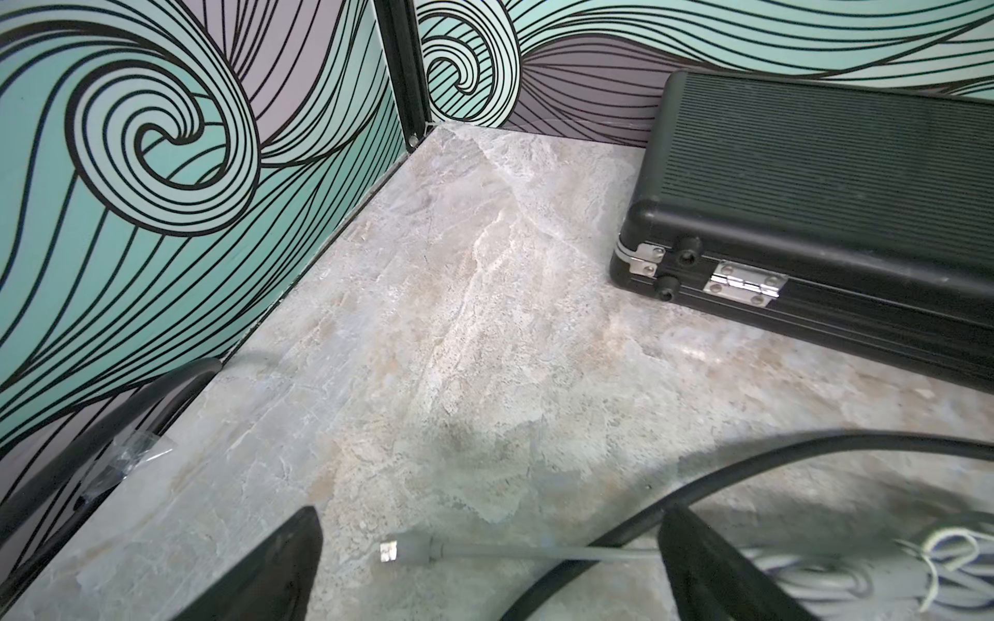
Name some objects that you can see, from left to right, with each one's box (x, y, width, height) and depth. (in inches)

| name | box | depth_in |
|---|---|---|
| thick black cable | [501, 431, 493, 190] | 6.1 |
| black hard case | [610, 71, 384, 320] | 7.3 |

